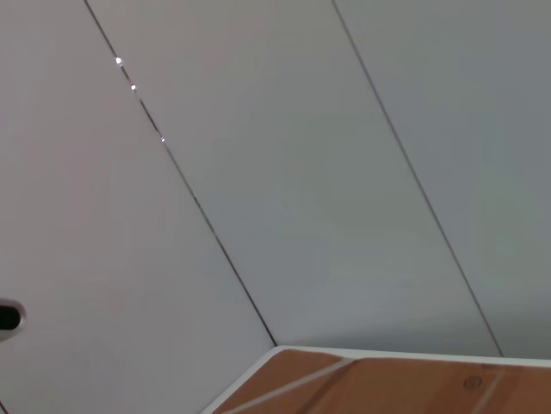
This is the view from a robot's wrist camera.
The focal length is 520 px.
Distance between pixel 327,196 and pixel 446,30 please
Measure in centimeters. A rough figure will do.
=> Somewhere around 28 cm.
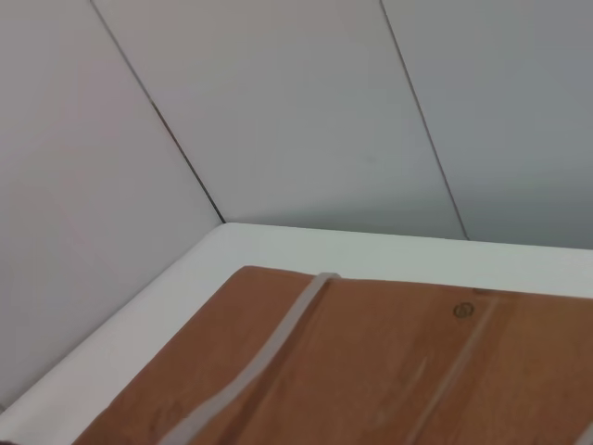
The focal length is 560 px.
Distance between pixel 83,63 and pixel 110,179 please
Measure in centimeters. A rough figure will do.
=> Somewhere around 17 cm.
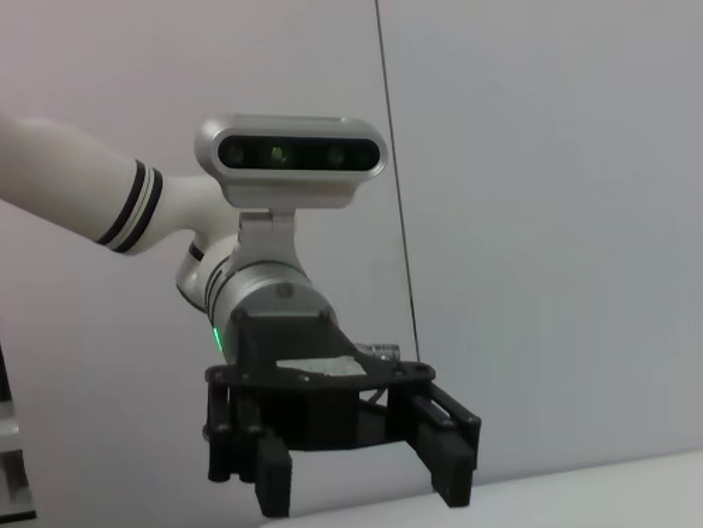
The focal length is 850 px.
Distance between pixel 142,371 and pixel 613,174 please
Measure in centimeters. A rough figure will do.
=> Somewhere around 52 cm.
